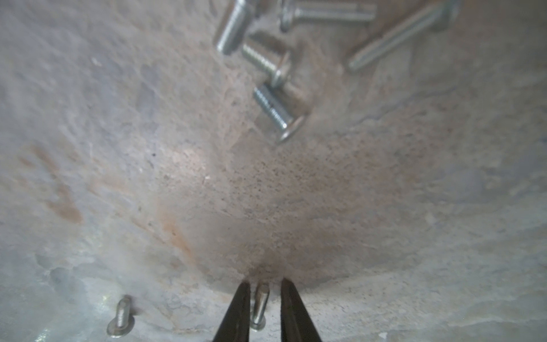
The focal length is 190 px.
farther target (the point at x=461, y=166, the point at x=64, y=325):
The point at x=64, y=325
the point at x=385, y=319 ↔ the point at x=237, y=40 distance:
14.2 centimeters
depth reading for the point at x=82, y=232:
8.2 centimeters
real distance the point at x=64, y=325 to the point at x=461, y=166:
21.1 centimeters
